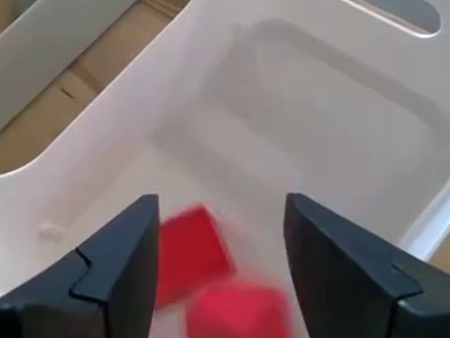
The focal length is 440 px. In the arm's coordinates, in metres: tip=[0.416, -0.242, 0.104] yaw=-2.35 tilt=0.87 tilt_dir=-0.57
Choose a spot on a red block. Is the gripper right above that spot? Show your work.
Red block: pixel (196, 264)
Spot straight below the gripper: (264, 282)
Offset right in the image: about -0.027 m
Offset up in the image: about 0.004 m
Image right, in the arm's axes = (cos(yaw), sin(yaw)) = (cos(-2.35), sin(-2.35)) = (-0.703, -0.711)
Image up, in the arm's axes = (-sin(yaw), cos(yaw)) = (0.711, -0.703)
Move = offset right * image right + offset up * image up = -0.027 * (-0.703, -0.711) + 0.004 * (0.711, -0.703) = (0.022, 0.016) m
Goal = tip + move = (0.416, -0.242) + (0.022, 0.016) = (0.438, -0.226) m
Length of the move = sqrt(0.022^2 + 0.016^2) = 0.027 m
Lined up (within 0.02 m)? 0.027 >= 0.02, so no
